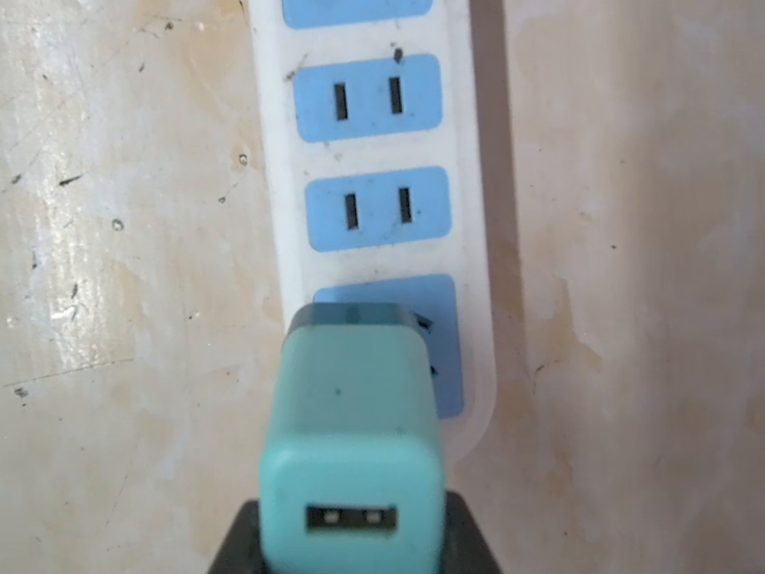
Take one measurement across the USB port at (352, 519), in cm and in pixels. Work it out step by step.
Real size ≈ 1.2 cm
Edges: (306, 519), (397, 519)
Apparent size = 397 - 306 = 91 px
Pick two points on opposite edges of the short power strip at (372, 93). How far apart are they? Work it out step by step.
Real size ≈ 4.9 cm
Edges: (261, 102), (473, 86)
Apparent size = √((473 - 261)² + (102 - 86)²) = 213 px
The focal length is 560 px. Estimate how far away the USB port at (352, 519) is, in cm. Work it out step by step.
Depth = focal length · real size / apparent size = 560 · 1.2 / 91 = 7.4 cm
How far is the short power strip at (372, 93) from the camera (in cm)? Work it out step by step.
Depth = focal length · real size / apparent size = 560 · 4.9 / 213 = 12.9 cm
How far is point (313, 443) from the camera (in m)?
0.07
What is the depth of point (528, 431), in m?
0.17
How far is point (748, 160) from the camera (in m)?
0.16
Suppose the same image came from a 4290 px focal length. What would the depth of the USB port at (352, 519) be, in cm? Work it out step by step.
Depth = focal length · real size / apparent size = 4290 · 1.2 / 91 = 56.6 cm
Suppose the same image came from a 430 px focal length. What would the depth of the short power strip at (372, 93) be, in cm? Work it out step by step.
Depth = focal length · real size / apparent size = 430 · 4.9 / 213 = 9.9 cm
